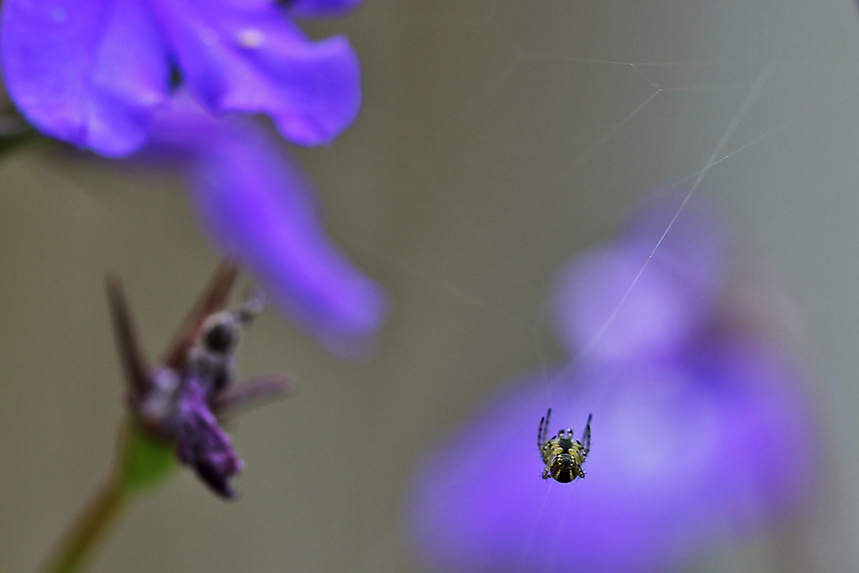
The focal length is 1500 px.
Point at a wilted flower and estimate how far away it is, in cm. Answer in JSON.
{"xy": [193, 380], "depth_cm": 7.7}
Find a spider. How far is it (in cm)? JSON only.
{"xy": [563, 452], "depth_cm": 8.5}
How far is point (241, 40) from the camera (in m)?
0.073
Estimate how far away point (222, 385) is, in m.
0.078
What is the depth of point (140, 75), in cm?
7.2
